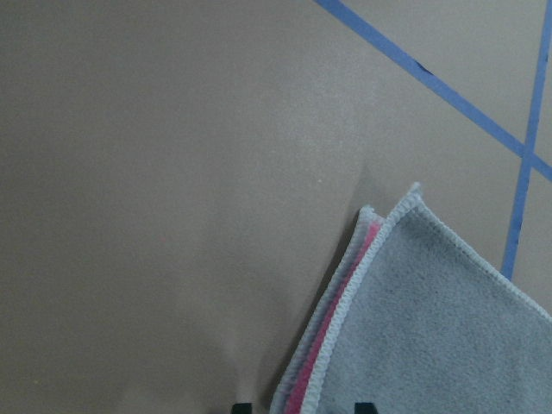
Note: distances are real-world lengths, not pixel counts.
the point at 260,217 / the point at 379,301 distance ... 70 millimeters
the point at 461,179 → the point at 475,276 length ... 55 millimeters
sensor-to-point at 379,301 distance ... 190 millimeters
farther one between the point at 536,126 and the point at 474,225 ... the point at 536,126
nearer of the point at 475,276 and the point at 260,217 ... the point at 260,217
